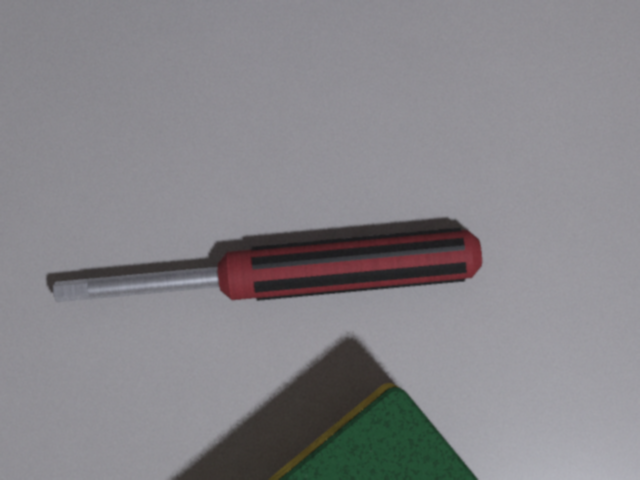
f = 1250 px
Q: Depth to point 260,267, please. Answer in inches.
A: 13.8 inches.
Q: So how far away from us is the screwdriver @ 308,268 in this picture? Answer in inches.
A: 13.8 inches.
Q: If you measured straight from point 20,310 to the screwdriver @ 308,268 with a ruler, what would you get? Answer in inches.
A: 3.4 inches.
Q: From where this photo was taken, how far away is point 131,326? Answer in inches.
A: 14.3 inches.
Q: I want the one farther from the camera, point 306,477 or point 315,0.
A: Point 315,0.
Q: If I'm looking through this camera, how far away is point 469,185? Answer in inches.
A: 14.4 inches.
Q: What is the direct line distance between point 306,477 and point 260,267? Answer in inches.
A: 2.4 inches.
